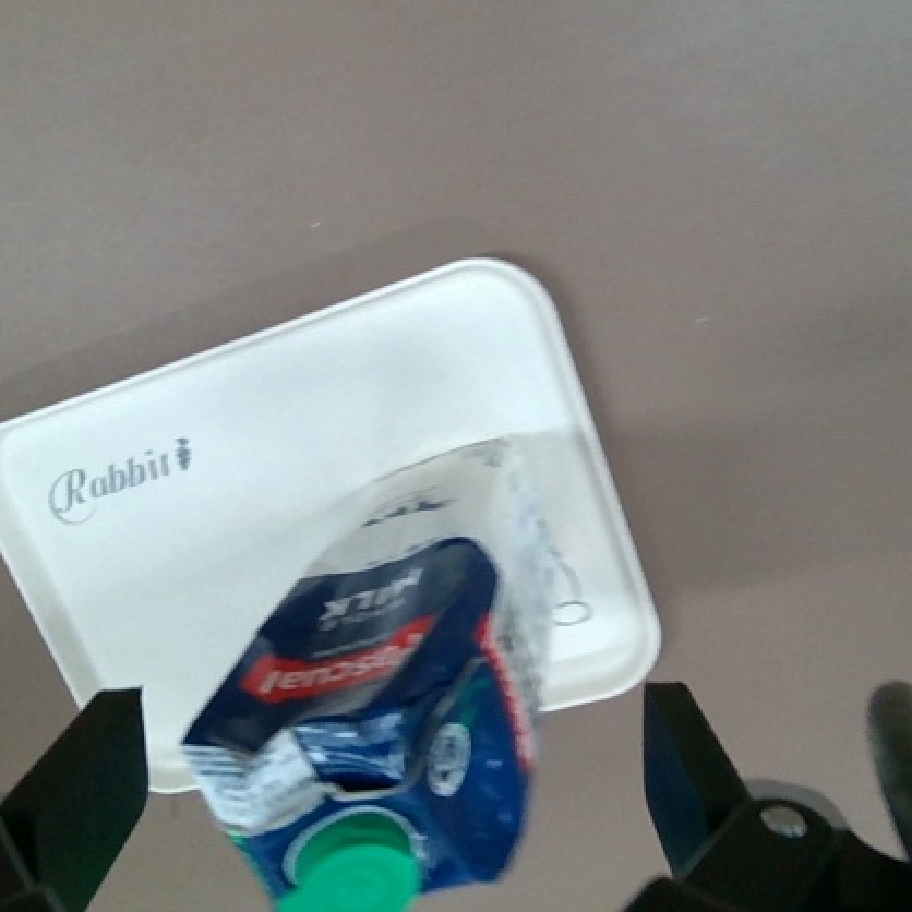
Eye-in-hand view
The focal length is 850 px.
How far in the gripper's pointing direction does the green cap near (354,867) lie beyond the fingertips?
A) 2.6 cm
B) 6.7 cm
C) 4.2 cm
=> A
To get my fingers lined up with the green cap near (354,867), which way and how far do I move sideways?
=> left 1.1 cm
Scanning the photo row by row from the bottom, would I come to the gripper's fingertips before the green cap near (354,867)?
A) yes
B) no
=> B
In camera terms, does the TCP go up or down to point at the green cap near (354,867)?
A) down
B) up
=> A
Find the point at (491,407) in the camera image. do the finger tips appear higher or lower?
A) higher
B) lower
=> B
